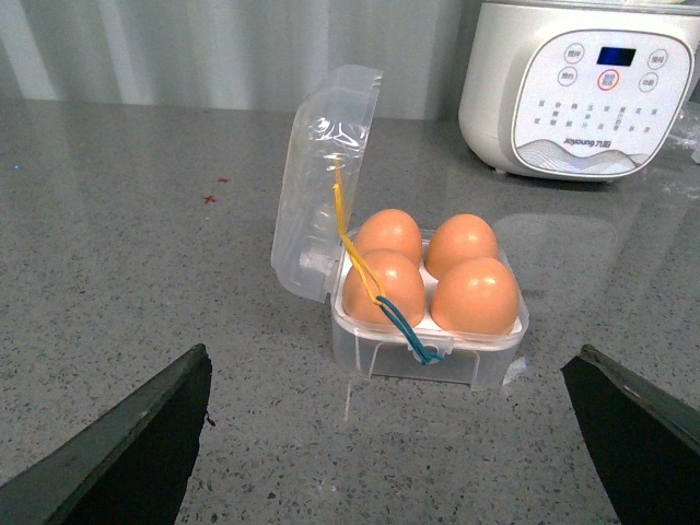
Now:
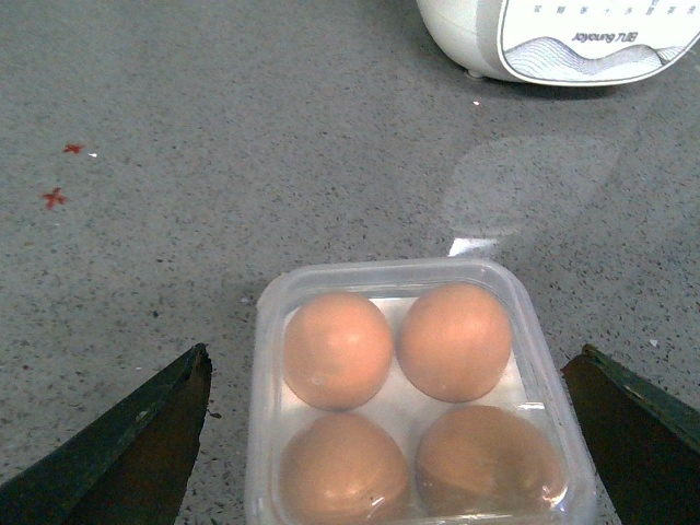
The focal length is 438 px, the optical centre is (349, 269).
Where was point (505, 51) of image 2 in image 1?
[517, 147]
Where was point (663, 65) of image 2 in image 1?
[636, 166]
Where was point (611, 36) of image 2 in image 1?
[592, 142]
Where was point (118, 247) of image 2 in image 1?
[247, 223]
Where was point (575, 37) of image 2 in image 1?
[566, 141]
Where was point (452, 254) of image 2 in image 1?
hidden
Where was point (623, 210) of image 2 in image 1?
[604, 246]
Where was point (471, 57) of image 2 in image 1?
[495, 156]
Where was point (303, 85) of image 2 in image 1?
[376, 167]
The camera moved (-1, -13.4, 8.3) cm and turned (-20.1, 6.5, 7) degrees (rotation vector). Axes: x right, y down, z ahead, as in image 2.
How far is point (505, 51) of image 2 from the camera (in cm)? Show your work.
Same point in image 1: (517, 147)
Lens distortion: small
With the camera's turn undone = (517, 147) rotated by (20.1, -6.5, -7) degrees = (459, -57)
Parallax in y = -57 - 51 = -108 px
Pixels from centre = -57 - 269 = -326 px
Depth = (focal length · move down - pixels from centre · move ahead) / parallax = (438 · (-13.4) - (-326) · 8.3) / (-108) = (-5869.2 - (-2705.8)) / (-108) = -3163.4 / (-108) = 29.3 cm
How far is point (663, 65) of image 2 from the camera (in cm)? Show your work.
Same point in image 1: (636, 166)
Lens distortion: small
With the camera's turn undone = (636, 166) rotated by (20.1, -6.5, -7) degrees = (586, -42)
Parallax in y = -42 - 65 = -107 px
Pixels from centre = -42 - 269 = -311 px
Depth = (focal length · move down - pixels from centre · move ahead) / parallax = (438 · (-13.4) - (-311) · 8.3) / (-107) = (-5869.2 - (-2581.3)) / (-107) = -3287.9 / (-107) = 30.7 cm
